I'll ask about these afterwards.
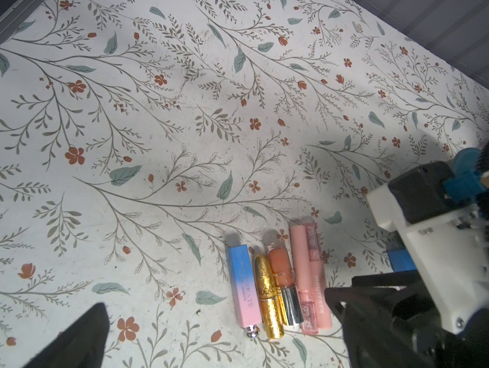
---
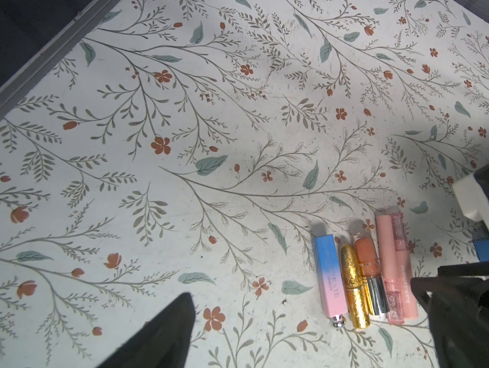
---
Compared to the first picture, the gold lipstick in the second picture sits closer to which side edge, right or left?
right
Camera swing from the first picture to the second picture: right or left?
left
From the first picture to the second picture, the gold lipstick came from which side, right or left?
left
